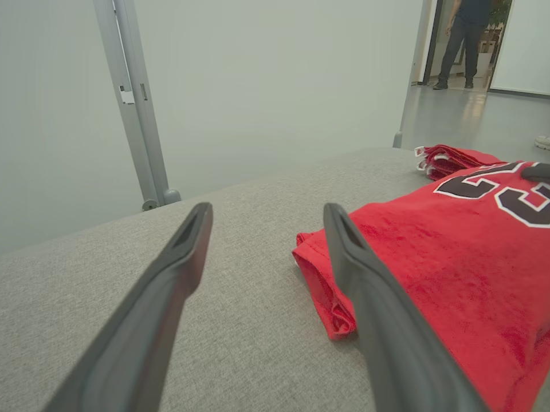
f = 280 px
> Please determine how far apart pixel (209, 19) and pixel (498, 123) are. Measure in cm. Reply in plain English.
Pixel (209, 19) and pixel (498, 123) are 313.7cm apart.
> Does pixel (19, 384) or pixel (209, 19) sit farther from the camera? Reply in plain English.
Between pixel (19, 384) and pixel (209, 19), the greater distance from the camera belongs to pixel (209, 19).
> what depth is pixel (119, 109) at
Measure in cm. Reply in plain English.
Measured from the camera, pixel (119, 109) is 56.4cm away.
